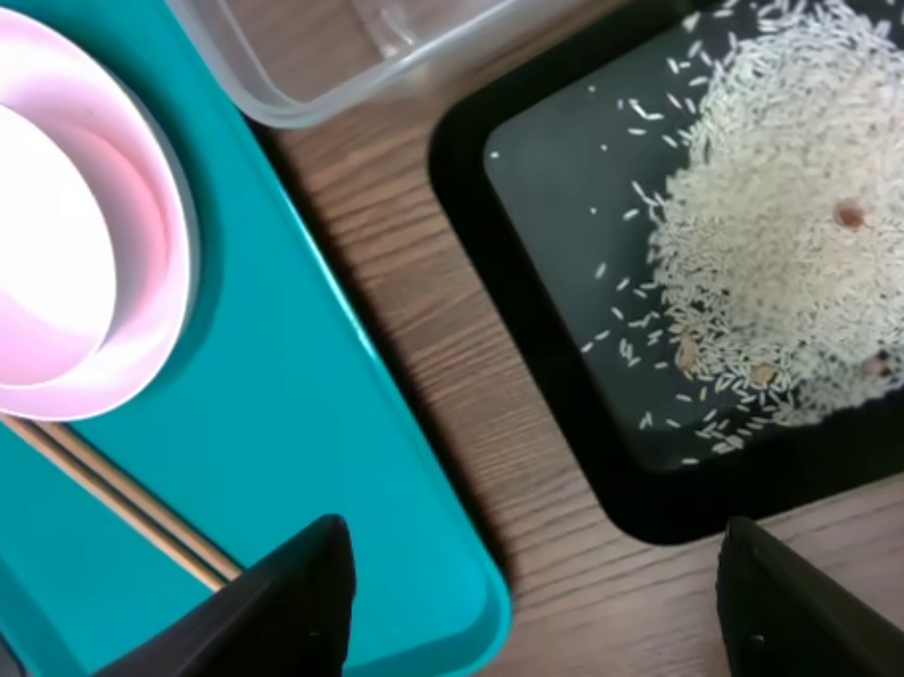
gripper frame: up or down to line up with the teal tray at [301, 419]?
Down.
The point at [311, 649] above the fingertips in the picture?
No.
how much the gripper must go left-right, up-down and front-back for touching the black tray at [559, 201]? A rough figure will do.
Right 0 inches, up 0 inches and forward 7 inches.
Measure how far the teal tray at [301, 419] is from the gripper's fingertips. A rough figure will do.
10 inches.
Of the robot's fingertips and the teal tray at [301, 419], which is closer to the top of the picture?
The teal tray at [301, 419].
